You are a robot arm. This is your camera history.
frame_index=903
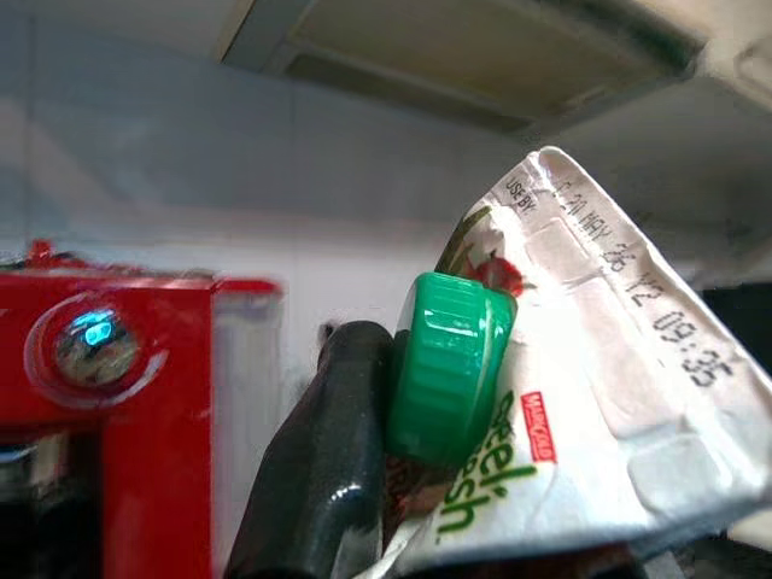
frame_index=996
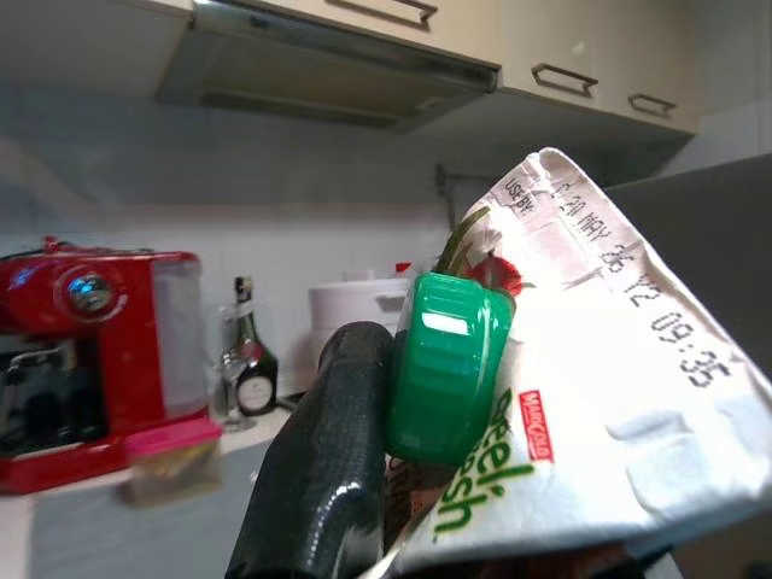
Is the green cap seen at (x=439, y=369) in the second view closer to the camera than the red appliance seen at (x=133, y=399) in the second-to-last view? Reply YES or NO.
YES
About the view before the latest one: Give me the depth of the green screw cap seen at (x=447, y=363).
6.5 cm
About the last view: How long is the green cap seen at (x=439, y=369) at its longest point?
2.7 cm
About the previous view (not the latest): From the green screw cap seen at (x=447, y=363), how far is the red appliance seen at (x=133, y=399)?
32.6 cm
